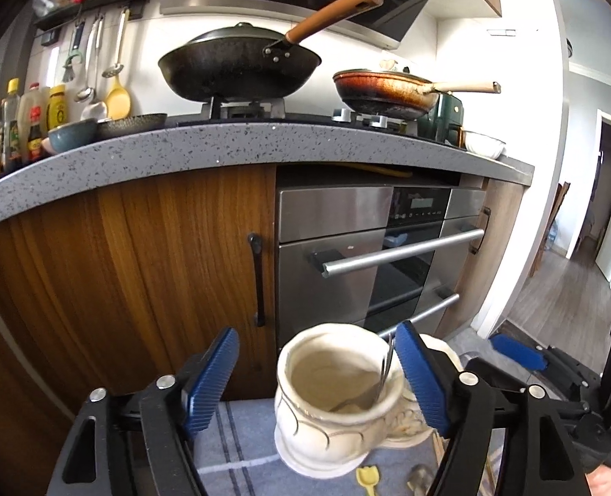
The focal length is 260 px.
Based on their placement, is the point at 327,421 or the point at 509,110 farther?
the point at 509,110

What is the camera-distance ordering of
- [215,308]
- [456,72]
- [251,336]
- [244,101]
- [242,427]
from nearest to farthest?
[242,427], [215,308], [251,336], [244,101], [456,72]

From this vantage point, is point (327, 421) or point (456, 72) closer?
point (327, 421)

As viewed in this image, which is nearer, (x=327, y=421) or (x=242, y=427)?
(x=327, y=421)

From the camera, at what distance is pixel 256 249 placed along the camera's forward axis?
0.32 m

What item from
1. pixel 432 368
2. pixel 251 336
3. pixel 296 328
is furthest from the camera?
pixel 296 328

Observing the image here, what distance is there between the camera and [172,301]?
30.9 centimetres

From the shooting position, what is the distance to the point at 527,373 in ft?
2.55

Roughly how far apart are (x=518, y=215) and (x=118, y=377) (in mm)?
1337

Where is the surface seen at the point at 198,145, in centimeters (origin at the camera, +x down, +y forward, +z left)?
(-10.0, 22.5, 10.5)

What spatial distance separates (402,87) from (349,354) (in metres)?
0.63

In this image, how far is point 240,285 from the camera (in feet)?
1.15

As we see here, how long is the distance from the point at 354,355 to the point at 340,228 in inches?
9.34

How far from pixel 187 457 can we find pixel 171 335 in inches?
13.12

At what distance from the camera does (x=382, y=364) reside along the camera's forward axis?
0.540ft

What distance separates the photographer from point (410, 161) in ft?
1.19

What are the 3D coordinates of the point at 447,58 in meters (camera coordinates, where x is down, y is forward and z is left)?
(-0.955, 0.889, -0.678)

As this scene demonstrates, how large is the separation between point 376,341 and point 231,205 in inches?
8.65

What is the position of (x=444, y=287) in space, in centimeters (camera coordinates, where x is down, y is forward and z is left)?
(11.4, 68.1, -40.6)

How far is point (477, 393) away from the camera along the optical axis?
0.195 ft

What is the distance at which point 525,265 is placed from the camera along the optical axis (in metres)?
0.83

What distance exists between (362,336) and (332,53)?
38.70 inches

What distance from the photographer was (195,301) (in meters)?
0.33
